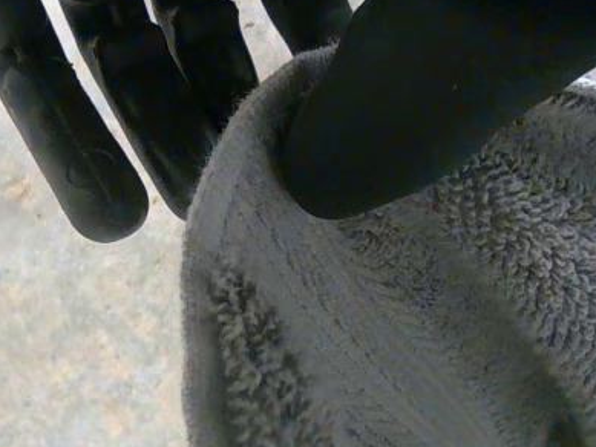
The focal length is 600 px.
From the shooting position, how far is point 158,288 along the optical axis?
2.157ft

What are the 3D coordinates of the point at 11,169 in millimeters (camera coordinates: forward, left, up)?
(621, 304, 58)

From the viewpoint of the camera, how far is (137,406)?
2.103 ft

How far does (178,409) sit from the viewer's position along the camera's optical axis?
65.5 cm

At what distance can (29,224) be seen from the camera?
62.3 cm

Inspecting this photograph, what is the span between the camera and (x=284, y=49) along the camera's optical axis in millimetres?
723

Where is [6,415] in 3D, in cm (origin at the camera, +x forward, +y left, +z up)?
(60.2, 30.1, -19.9)

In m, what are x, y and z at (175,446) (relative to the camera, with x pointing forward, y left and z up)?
(0.650, 0.135, -0.245)

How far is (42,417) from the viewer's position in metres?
0.612

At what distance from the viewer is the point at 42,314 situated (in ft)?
2.032

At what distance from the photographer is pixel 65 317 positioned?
0.626 metres

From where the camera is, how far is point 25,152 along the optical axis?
0.627 m
